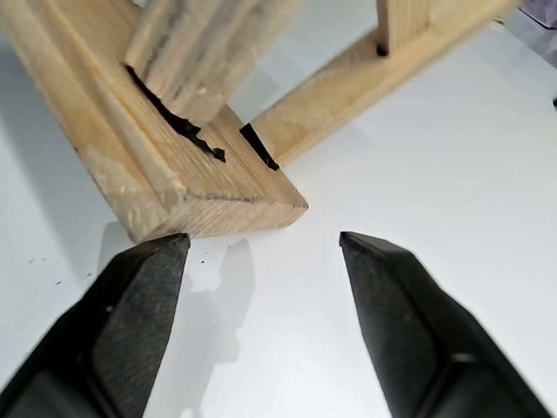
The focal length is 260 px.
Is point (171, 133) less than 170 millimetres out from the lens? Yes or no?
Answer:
yes
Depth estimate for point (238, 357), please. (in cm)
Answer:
13.6
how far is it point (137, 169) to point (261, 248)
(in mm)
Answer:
97
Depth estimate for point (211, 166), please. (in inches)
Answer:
4.0
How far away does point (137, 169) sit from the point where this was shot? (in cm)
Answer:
8.6
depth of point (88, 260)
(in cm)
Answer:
13.5
